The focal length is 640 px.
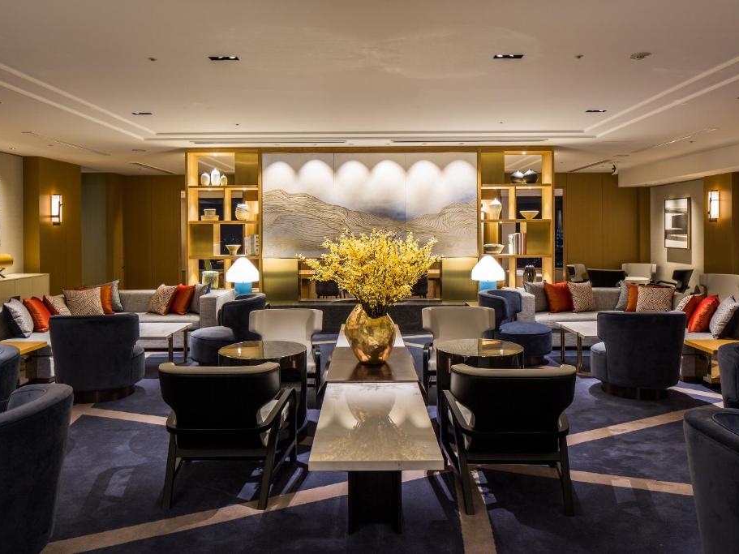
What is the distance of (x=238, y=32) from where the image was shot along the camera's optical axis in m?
4.50

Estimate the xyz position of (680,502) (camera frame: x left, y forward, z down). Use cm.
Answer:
(-175, 360, 127)

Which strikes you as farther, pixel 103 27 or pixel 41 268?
pixel 41 268

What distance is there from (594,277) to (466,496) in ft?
35.4

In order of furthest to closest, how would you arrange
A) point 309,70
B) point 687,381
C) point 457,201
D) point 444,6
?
1. point 457,201
2. point 687,381
3. point 309,70
4. point 444,6

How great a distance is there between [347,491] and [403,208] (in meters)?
6.58

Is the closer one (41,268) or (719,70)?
(719,70)

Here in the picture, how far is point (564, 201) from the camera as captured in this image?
49.4 ft

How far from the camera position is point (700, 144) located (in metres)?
10.1

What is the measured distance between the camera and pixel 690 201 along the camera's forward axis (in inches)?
526

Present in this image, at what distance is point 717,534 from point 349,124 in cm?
669

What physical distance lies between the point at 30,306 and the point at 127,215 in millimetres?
8076

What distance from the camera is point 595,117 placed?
7734 mm

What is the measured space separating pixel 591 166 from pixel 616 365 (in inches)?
327

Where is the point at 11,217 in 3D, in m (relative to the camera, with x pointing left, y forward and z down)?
(6.07, 10.89, -1.00)

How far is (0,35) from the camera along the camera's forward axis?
177 inches

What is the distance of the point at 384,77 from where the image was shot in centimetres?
575

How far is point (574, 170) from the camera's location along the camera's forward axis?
556 inches

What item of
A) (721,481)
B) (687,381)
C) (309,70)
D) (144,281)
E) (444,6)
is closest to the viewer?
(721,481)

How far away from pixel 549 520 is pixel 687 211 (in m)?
11.9

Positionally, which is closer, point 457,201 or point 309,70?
point 309,70

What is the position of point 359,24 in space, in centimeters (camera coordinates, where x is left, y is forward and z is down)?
(7, 436, -172)

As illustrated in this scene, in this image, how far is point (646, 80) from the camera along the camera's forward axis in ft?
19.3
